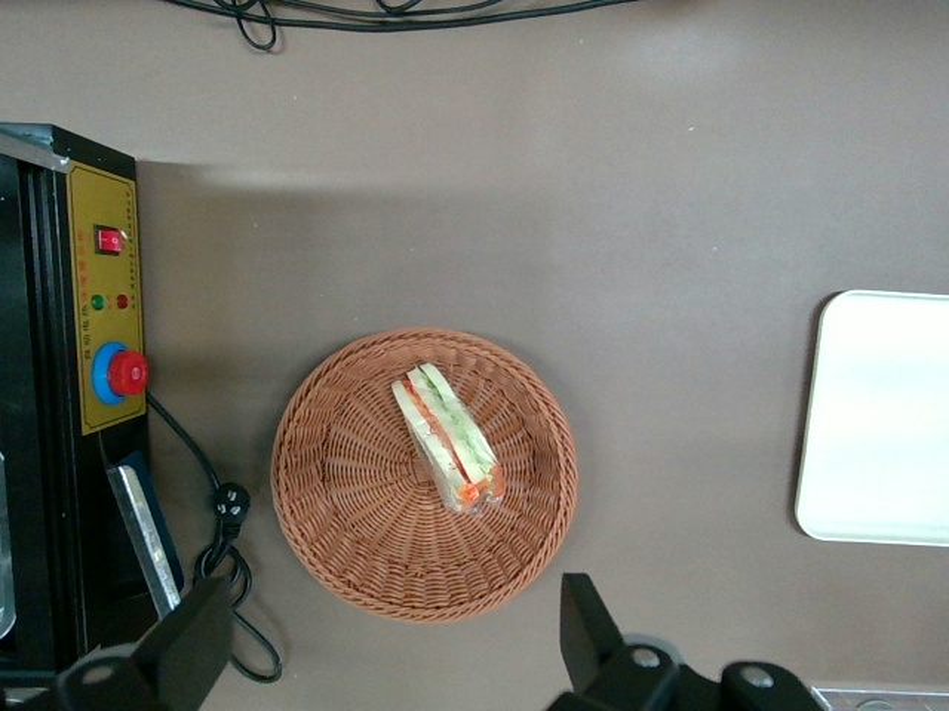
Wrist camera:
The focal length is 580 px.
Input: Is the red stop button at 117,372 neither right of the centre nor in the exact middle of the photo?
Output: Yes.
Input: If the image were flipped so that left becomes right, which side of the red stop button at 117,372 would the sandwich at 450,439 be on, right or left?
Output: Left.
